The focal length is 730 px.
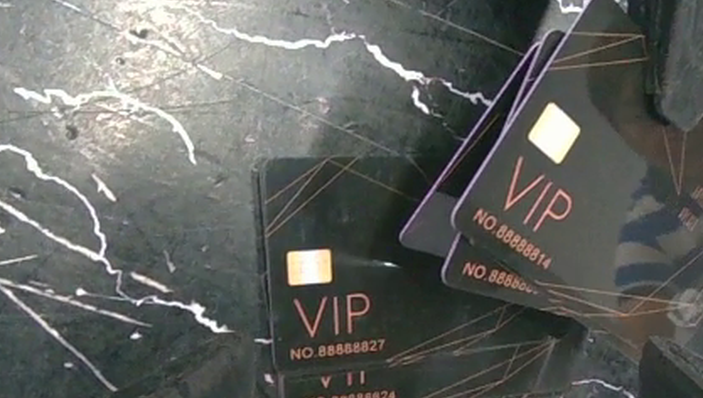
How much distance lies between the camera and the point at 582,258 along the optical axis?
0.15 meters

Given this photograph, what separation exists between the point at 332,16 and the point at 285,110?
0.089 feet

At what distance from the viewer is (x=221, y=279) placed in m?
0.19

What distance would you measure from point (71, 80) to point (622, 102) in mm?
123

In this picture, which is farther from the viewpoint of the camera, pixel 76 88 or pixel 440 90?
pixel 440 90

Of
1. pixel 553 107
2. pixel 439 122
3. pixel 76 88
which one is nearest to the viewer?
pixel 553 107

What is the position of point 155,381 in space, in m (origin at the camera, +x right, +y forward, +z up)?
(-0.030, 0.117, -0.029)

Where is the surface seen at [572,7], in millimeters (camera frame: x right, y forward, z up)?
(64, 209, 55)

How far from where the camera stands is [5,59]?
0.17m

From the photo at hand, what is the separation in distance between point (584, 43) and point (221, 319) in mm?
109

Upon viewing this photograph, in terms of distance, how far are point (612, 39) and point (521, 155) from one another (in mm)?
29

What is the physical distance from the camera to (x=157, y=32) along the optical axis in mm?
182

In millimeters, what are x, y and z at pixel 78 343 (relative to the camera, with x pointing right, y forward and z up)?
(-63, 178, -34)

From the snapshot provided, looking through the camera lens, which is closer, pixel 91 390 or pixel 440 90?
pixel 91 390

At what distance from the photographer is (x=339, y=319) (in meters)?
0.19

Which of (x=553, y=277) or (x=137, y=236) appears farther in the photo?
(x=137, y=236)

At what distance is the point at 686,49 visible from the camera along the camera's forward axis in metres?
0.14

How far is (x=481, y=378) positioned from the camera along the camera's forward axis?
20.1 cm

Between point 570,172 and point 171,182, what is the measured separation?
95 mm

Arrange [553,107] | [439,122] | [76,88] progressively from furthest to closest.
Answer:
1. [439,122]
2. [76,88]
3. [553,107]

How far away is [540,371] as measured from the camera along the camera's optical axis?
20.7 cm

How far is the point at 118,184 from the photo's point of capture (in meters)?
0.18

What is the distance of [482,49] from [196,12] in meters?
0.07
